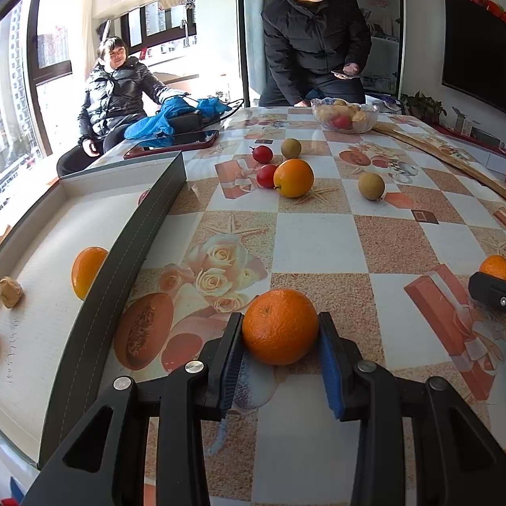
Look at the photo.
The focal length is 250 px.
**the orange at (279, 328), width
Answer in inches. Just the number.**
1.3

**Find the distance between the orange at (279, 328) and the camera. Answer in inches. Just the number.**
3.8

